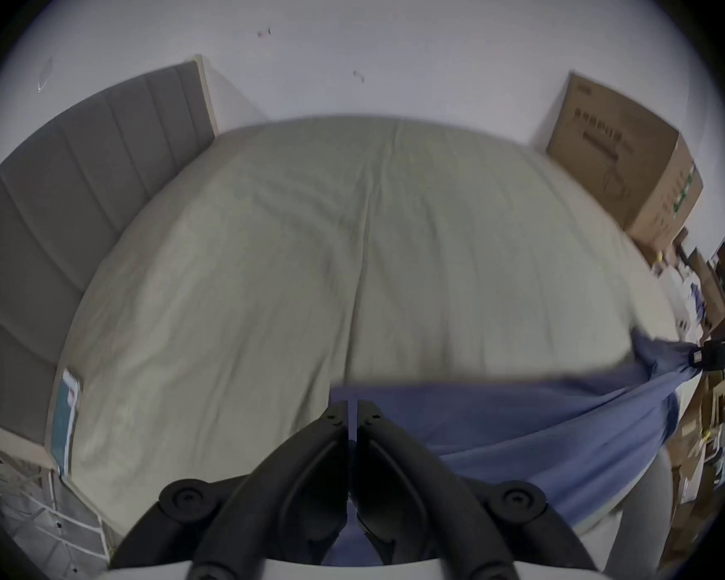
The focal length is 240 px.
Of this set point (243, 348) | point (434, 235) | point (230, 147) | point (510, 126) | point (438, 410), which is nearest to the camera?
point (438, 410)

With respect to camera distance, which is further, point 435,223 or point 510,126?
point 510,126

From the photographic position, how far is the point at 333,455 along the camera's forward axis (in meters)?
0.070

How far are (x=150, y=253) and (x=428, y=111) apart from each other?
1.005 meters

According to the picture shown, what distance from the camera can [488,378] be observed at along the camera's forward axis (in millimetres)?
202

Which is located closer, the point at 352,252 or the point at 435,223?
the point at 352,252

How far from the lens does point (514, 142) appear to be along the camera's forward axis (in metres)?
0.806

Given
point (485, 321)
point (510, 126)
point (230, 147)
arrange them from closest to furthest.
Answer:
point (485, 321), point (230, 147), point (510, 126)

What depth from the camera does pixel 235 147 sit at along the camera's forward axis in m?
0.567

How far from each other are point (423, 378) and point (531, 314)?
17.2 centimetres

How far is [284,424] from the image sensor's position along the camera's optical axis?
0.171m

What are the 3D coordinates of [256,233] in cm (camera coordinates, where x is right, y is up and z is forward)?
(-15.2, 8.3, 31.3)

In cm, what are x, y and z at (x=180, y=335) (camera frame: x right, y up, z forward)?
(-20.6, -4.9, 21.3)

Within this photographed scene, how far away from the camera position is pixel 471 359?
0.215 m

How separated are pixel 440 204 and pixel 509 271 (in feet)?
0.531

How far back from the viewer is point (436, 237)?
320 mm

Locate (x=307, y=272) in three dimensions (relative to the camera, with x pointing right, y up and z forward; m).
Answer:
(-0.064, 0.021, 0.272)

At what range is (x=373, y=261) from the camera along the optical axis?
286 millimetres

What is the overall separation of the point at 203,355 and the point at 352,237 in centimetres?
23.1

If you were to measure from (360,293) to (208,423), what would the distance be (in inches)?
8.05

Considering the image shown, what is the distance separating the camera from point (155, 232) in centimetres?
32.8

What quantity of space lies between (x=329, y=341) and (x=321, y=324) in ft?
0.069
